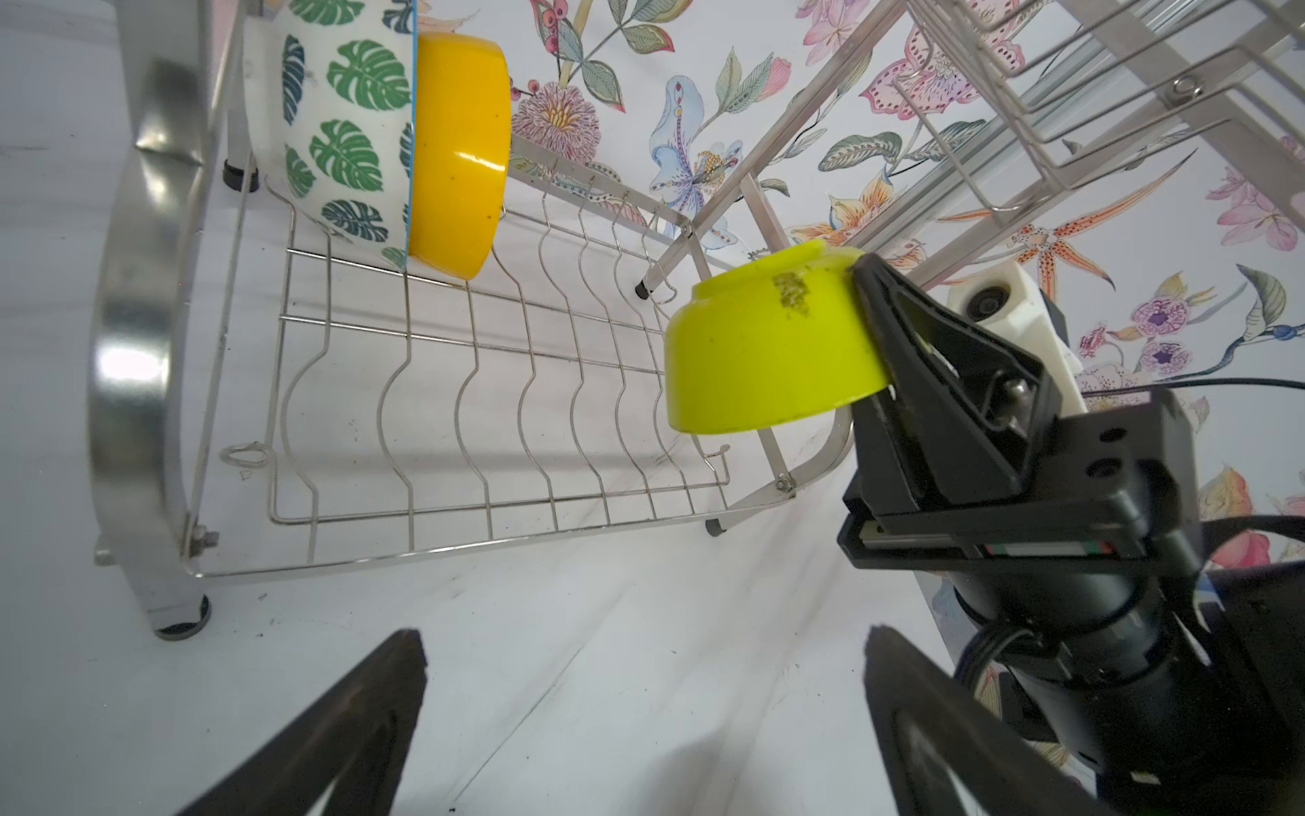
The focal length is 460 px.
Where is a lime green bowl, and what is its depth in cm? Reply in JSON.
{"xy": [769, 352], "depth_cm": 15.8}
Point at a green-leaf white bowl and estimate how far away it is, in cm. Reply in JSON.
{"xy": [333, 134], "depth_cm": 17.1}
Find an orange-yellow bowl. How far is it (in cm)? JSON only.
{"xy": [458, 156], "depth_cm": 19.7}
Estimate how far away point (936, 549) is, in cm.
16.6
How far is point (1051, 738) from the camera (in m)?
0.183
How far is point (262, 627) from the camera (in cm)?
19.0
